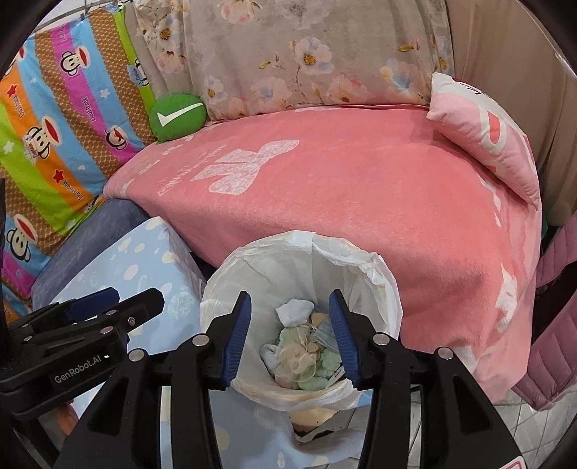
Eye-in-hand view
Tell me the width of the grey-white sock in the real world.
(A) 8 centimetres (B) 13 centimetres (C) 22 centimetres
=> A
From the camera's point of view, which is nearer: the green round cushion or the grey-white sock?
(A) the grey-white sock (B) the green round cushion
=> A
